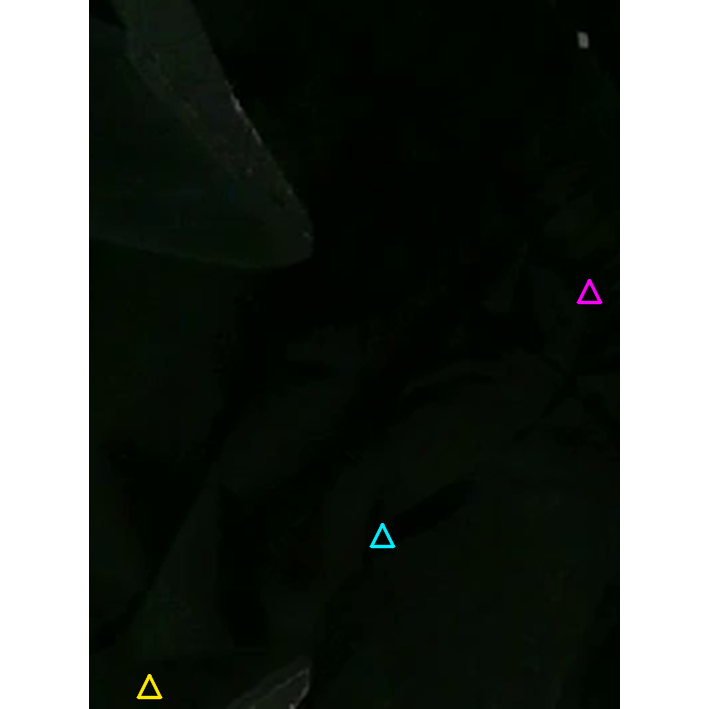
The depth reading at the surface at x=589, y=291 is 8.2 in.
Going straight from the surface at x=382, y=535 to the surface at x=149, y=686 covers 4.7 in.
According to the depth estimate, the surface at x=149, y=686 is 4.8 in from the camera.
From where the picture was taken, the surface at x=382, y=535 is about 9.3 in away.
